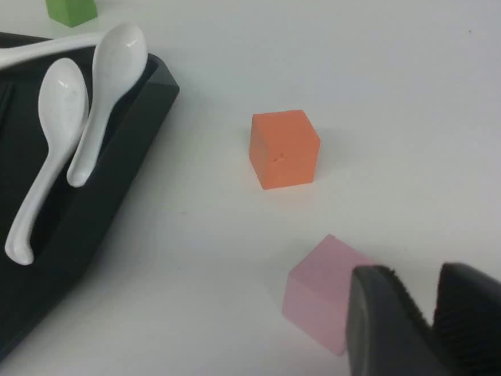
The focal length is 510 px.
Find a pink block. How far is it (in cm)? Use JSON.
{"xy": [318, 281], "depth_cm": 24.0}
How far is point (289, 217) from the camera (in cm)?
31.9
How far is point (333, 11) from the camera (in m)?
0.531
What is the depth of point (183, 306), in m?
0.271
